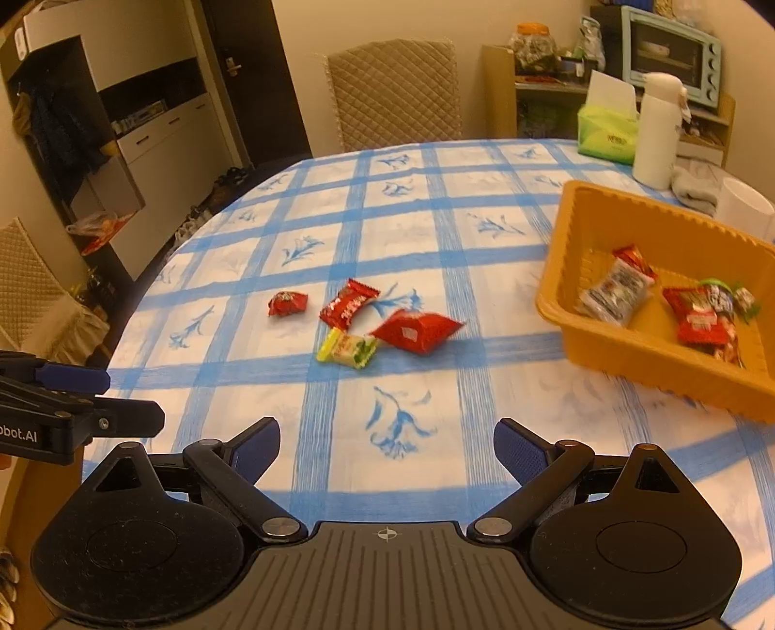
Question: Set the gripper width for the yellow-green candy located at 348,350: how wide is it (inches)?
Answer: around 1.0 inches

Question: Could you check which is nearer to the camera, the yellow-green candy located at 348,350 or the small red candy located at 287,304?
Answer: the yellow-green candy

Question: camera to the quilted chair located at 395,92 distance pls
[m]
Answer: around 1.013 meters

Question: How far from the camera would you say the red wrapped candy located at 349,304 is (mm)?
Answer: around 309 millimeters

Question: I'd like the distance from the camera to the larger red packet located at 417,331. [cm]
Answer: around 26.5 centimeters

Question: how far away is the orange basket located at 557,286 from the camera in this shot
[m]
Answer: around 0.214 meters

